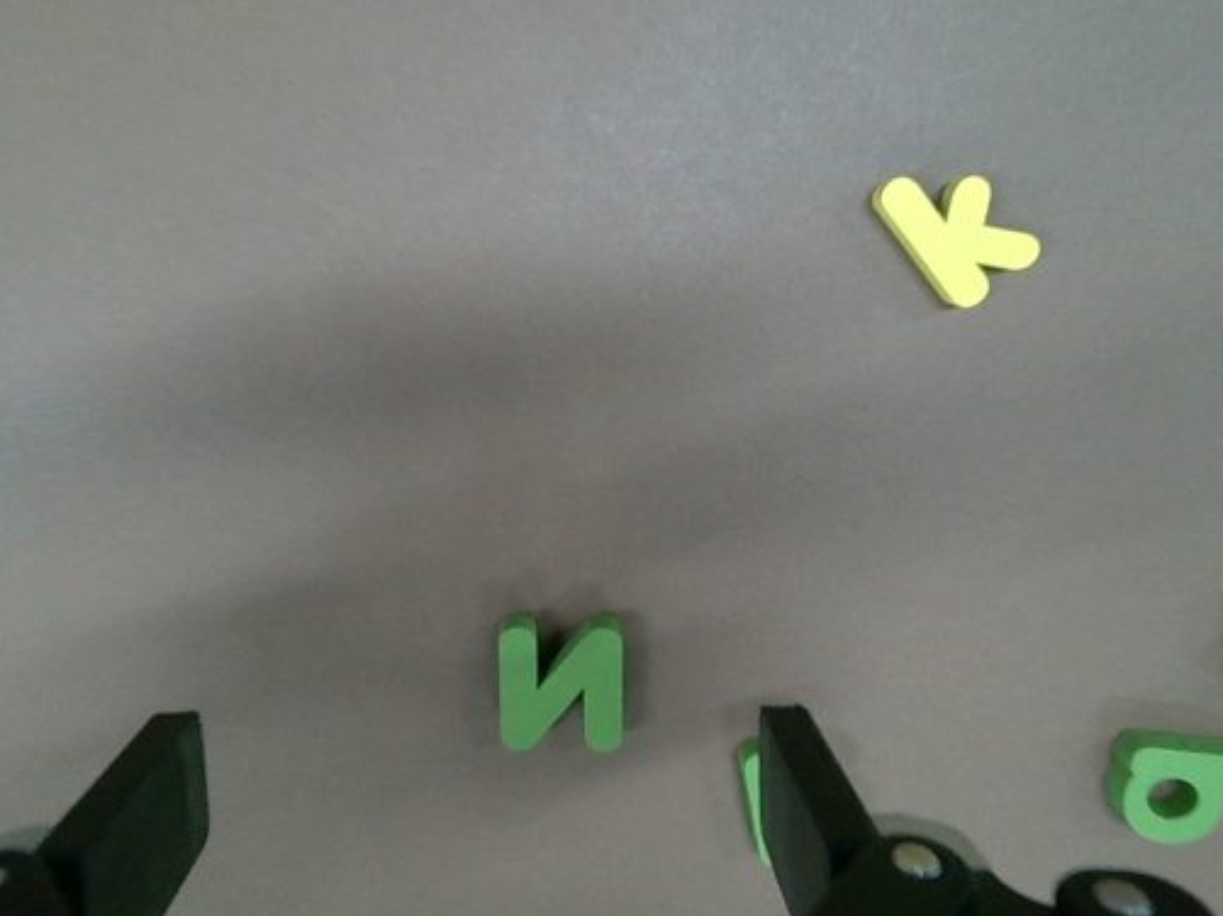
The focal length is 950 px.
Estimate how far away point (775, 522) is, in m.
0.23
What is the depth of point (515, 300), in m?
0.22
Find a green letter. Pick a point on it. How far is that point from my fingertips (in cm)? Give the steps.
Where the fingertips would meet: at (483, 724), depth ≈ 16.4 cm
Green letter: at (585, 671), depth ≈ 22.4 cm
Forward = object depth - fingertip depth = 22.4 - 16.4 = 6.0 cm
Right of the fingertips ≈ 2.0 cm
Down from the fingertips ≈ 0.9 cm
Total distance = sqrt(forward^2 + right^2 + down^2) = sqrt(6.0^2 + 2.0^2 + 0.9^2) = 6.4 cm
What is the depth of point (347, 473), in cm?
22.7
